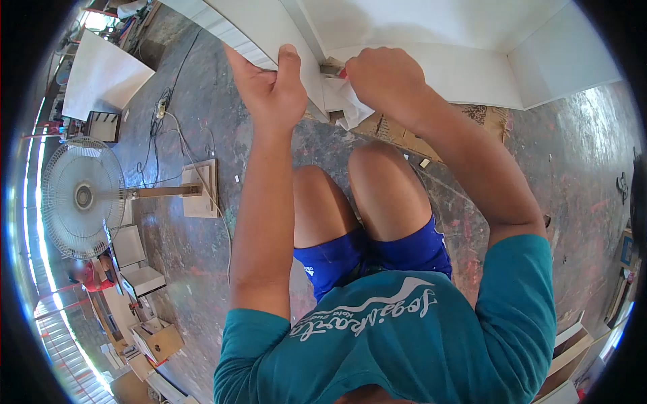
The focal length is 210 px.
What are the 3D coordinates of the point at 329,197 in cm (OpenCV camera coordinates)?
(0.0, -2.1, 47.0)

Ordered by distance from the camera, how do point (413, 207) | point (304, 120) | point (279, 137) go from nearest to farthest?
point (279, 137)
point (413, 207)
point (304, 120)

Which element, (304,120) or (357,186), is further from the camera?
(304,120)

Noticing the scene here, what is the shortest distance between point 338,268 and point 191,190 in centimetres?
94.0

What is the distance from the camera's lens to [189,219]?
1.082 m

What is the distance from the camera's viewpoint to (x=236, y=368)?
191 mm

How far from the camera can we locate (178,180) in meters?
1.111

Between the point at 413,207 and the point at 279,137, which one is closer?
the point at 279,137

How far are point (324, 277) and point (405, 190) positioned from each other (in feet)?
0.941

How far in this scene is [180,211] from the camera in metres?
1.110

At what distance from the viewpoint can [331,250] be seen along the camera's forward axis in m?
0.484

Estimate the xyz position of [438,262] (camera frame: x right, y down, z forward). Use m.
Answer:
(0.271, 0.139, 0.452)

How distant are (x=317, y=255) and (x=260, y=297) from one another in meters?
0.215

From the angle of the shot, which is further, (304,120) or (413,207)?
(304,120)

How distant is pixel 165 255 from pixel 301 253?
1519 millimetres

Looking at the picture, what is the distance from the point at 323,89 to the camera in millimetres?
349

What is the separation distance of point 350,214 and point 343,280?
0.542 feet

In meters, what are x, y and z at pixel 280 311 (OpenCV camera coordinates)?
(-0.078, 0.165, 0.291)

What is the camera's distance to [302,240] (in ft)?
1.557

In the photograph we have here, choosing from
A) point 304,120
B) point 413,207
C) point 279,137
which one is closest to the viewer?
point 279,137

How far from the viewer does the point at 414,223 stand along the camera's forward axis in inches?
16.52

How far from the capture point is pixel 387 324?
0.773ft

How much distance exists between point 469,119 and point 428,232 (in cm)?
31.8
